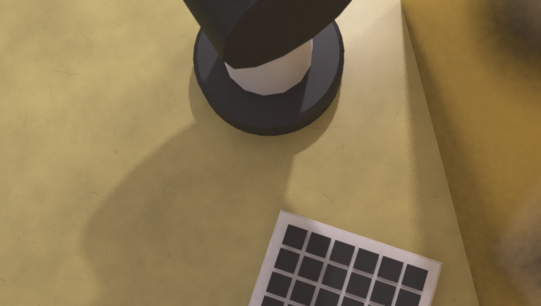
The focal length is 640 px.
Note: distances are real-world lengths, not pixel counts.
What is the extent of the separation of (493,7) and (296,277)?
249 millimetres

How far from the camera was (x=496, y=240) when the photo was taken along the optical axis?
1.350 feet

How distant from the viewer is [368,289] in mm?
479

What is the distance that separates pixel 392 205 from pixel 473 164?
9.5 centimetres

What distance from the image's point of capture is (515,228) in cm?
36.9

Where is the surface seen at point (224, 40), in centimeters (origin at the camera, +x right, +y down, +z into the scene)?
(-2.3, -5.6, 31.6)

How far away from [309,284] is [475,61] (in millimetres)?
207

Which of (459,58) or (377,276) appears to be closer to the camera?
(459,58)

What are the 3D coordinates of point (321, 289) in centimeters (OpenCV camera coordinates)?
(3.8, 10.3, 48.1)

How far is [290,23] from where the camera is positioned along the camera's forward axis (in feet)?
1.131

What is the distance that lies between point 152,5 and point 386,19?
204 millimetres

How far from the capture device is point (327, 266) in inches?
19.08

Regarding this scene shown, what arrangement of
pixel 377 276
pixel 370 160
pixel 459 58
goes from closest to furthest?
pixel 459 58 < pixel 377 276 < pixel 370 160

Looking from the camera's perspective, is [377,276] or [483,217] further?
[377,276]

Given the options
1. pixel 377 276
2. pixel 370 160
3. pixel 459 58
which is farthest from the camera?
pixel 370 160

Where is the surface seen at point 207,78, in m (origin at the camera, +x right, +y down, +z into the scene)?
(-0.050, -0.059, 0.505)

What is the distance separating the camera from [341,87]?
1.746 feet

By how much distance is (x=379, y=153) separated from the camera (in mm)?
518

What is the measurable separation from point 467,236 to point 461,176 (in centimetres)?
5.0

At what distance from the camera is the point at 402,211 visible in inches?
19.95

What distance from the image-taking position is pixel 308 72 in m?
0.500

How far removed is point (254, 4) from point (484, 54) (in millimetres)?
144
